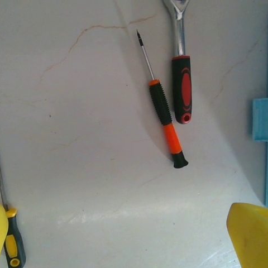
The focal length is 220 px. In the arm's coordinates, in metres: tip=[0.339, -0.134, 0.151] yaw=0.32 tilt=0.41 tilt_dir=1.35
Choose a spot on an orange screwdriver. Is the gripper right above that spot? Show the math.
Orange screwdriver: at (164, 126)
Spot straight below the gripper: (88, 155)
Offset right in the image ≈ 0.078 m
Offset up in the image ≈ 0.028 m
Image right, in the arm's axes = (cos(yaw), sin(yaw)) = (cos(0.32), sin(0.32)) = (0.949, 0.315)
Image up, in the arm's axes = (-sin(yaw), cos(yaw)) = (-0.315, 0.949)
Move = offset right * image right + offset up * image up = 0.078 * (0.949, 0.315) + 0.028 * (-0.315, 0.949) = (0.065, 0.051) m
New position = tip + move = (0.339, -0.134) + (0.065, 0.051) = (0.404, -0.083) m
Length of the move = sqrt(0.065^2 + 0.051^2) = 0.083 m
Lined up (within 0.02 m)? 0.083 >= 0.02, so no
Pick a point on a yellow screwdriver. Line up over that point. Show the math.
Yellow screwdriver: at (11, 245)
Spot straight below the gripper: (88, 155)
Offset right in the image ≈ -0.076 m
Offset up in the image ≈ -0.080 m
Image right, in the arm's axes = (cos(yaw), sin(yaw)) = (cos(0.32), sin(0.32)) = (0.949, 0.315)
Image up, in the arm's axes = (-sin(yaw), cos(yaw)) = (-0.315, 0.949)
Move = offset right * image right + offset up * image up = -0.076 * (0.949, 0.315) + (-0.080) * (-0.315, 0.949) = (-0.047, -0.100) m
New position = tip + move = (0.339, -0.134) + (-0.047, -0.100) = (0.292, -0.234) m
Length of the move = sqrt((-0.047)^2 + (-0.100)^2) = 0.110 m
Lined up before moving (within 0.02 m)? 0.110 >= 0.02, so no
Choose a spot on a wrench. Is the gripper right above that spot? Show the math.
Wrench: at (181, 89)
Spot straight below the gripper: (88, 155)
Offset right in the image ≈ 0.092 m
Offset up in the image ≈ 0.064 m
Image right, in the arm's axes = (cos(yaw), sin(yaw)) = (cos(0.32), sin(0.32)) = (0.949, 0.315)
Image up, in the arm's axes = (-sin(yaw), cos(yaw)) = (-0.315, 0.949)
Move = offset right * image right + offset up * image up = 0.092 * (0.949, 0.315) + 0.064 * (-0.315, 0.949) = (0.067, 0.090) m
New position = tip + move = (0.339, -0.134) + (0.067, 0.090) = (0.406, -0.044) m
Length of the move = sqrt(0.067^2 + 0.090^2) = 0.112 m
Lined up (within 0.02 m)? 0.112 >= 0.02, so no
